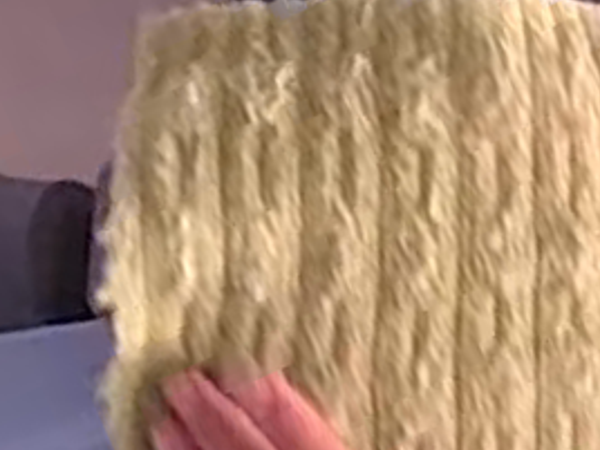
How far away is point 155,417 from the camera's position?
425 mm

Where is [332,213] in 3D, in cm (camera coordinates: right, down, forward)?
(0.9, -0.3, 40.9)

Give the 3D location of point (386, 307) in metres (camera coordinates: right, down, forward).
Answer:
(0.024, 0.023, 0.412)

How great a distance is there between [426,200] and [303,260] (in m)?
0.038

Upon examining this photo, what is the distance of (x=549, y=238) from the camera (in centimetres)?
41.7

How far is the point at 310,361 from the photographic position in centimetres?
41.4

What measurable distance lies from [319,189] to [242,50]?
0.157ft

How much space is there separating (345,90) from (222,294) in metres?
0.066

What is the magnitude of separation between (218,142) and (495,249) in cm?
8.2

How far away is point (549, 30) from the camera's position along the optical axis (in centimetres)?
42.3

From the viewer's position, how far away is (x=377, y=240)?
41.0cm

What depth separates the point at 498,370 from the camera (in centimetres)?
41.7

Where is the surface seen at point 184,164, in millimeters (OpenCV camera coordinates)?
(-31, -16, 411)

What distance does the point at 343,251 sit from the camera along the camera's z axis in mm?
408

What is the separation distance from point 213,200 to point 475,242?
2.86 inches

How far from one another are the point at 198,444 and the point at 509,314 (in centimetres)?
9.4

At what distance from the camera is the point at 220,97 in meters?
0.418

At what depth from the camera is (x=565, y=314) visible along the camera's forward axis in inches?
16.52
